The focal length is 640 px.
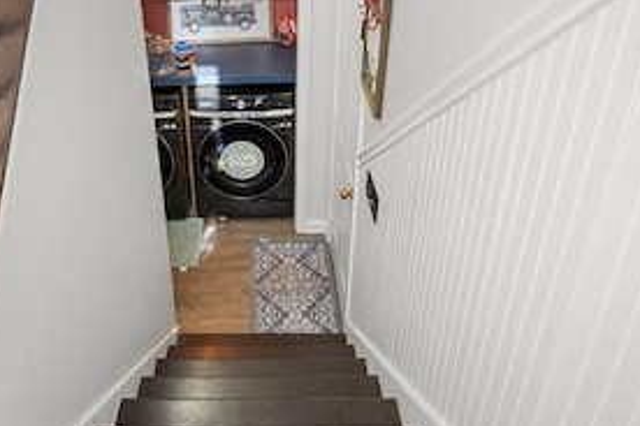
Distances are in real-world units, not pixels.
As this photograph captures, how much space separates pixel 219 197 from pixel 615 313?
424 cm

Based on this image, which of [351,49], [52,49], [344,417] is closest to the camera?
[52,49]

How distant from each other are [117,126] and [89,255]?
499mm

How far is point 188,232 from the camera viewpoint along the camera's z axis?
4.90m

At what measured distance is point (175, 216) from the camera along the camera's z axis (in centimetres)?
495

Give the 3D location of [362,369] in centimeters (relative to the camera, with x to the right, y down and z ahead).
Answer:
(16, 66, 297)

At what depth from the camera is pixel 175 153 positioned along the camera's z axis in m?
4.69

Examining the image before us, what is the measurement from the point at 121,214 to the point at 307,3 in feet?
7.47

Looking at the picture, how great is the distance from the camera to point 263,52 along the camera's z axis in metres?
4.76

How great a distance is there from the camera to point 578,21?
0.93 metres

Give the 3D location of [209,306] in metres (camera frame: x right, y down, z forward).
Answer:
(-0.77, 0.61, 4.36)

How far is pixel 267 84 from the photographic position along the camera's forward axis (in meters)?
4.43

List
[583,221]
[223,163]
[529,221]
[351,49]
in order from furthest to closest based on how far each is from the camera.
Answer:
[223,163], [351,49], [529,221], [583,221]

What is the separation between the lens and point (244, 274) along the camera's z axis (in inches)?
182

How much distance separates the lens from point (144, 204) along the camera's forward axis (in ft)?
8.33

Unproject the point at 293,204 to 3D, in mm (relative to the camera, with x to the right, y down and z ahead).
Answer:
(-236, -89, 5036)

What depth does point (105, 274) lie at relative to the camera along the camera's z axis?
199 centimetres

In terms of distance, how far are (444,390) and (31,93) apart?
1266 mm

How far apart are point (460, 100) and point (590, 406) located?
0.73m

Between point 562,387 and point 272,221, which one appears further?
point 272,221

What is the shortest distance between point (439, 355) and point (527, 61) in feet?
3.12

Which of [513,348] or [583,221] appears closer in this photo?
[583,221]

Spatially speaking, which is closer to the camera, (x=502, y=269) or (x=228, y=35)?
(x=502, y=269)
